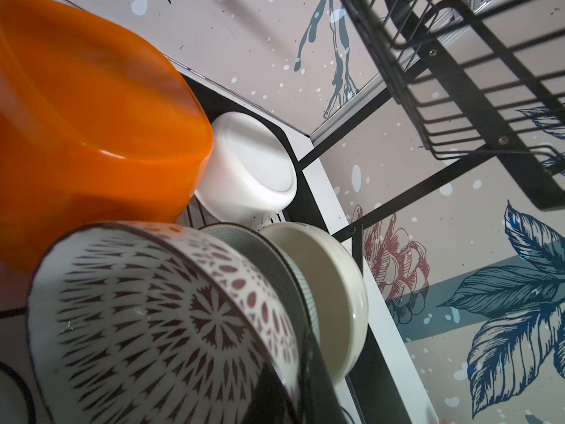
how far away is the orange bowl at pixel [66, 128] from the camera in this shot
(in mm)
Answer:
Approximately 89mm.
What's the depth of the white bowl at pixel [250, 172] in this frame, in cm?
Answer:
Somewhere near 20.4cm.
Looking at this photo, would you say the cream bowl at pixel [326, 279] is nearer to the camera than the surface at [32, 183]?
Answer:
No.
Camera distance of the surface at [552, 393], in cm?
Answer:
Depth: 36.8cm.
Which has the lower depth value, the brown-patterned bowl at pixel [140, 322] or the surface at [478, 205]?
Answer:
The brown-patterned bowl at pixel [140, 322] is closer.
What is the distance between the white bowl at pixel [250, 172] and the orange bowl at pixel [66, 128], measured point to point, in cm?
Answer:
It comes to 12.6cm.
